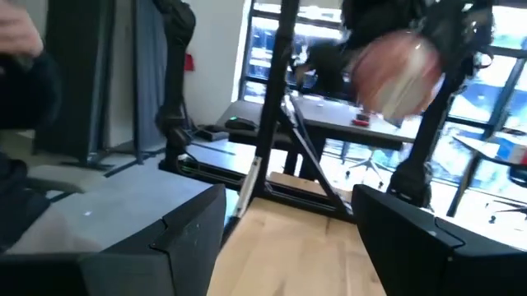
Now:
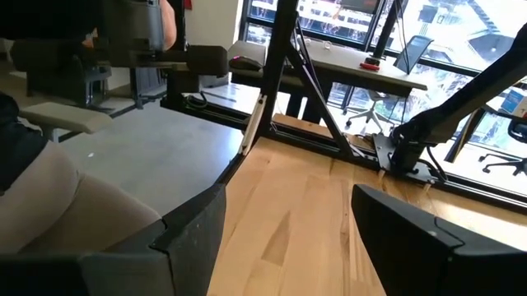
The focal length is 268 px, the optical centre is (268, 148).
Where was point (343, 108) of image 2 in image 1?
[342, 158]
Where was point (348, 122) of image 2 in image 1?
[348, 172]
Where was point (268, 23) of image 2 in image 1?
[265, 81]
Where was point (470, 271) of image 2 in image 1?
on the gripper
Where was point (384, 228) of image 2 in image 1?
on the gripper
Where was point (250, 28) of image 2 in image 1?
[249, 83]
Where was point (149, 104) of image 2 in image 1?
[150, 159]
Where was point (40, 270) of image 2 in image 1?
on the gripper
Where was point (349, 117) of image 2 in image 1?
[348, 166]
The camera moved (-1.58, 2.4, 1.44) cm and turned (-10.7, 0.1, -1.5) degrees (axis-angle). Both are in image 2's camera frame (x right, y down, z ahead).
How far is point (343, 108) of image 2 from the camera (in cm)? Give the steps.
Same point in image 1: (342, 158)
Lens distortion: small
Corrected for the turn = (342, 158) rotated by (10.7, -0.1, 1.5) degrees = (343, 110)
Shift in y = 110 − 108 = 2 px, too small to triangulate
Depth by eye ≈ 348.3 cm
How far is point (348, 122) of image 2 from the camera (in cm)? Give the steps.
Same point in image 1: (348, 172)
Lens distortion: small
Corrected for the turn = (348, 172) rotated by (10.7, -0.1, 1.5) degrees = (347, 124)
Shift in y = 124 − 122 = 2 px, too small to triangulate
Depth by eye ≈ 330.2 cm
